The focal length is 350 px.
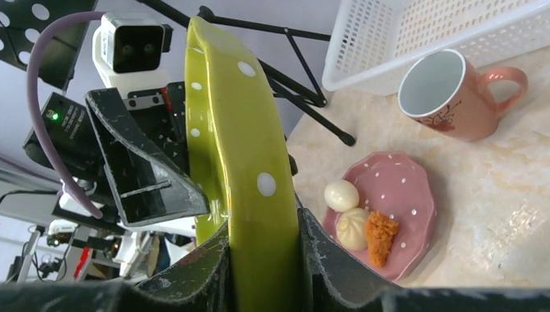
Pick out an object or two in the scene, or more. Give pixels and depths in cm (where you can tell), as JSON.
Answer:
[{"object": "pink mug", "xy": [446, 90]}, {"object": "plate", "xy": [251, 188], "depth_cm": 10.2}]

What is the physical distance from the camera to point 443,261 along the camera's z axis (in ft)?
1.29

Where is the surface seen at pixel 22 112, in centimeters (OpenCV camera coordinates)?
(-49.8, -8.5, 69.8)

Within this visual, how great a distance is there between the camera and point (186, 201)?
22.1 cm

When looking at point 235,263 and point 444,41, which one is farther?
point 444,41

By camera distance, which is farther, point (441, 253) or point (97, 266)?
point (97, 266)

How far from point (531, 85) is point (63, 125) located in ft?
1.57

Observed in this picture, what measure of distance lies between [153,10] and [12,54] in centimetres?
22.6

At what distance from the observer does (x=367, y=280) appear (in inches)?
2.95

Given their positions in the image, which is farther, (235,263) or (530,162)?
(530,162)

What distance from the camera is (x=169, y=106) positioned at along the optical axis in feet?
0.97

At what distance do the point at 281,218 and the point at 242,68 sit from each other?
0.05 meters

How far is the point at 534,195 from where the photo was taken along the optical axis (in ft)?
1.11

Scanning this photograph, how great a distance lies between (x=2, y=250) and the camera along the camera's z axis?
2131mm

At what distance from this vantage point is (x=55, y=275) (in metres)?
0.77

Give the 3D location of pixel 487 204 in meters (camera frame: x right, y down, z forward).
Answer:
(0.233, 0.053, 0.375)

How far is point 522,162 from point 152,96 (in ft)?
1.23

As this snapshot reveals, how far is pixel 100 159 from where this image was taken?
0.33m
